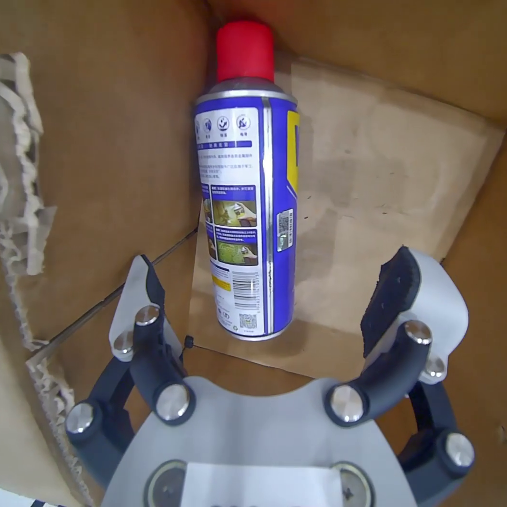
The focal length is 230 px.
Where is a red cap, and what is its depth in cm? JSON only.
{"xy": [245, 52], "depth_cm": 11.9}
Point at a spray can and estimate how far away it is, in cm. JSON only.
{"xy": [247, 122], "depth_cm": 11.5}
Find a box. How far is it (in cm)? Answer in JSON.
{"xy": [411, 95], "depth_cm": 14.8}
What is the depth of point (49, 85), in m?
0.062
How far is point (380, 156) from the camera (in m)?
0.166
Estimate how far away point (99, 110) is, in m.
0.082
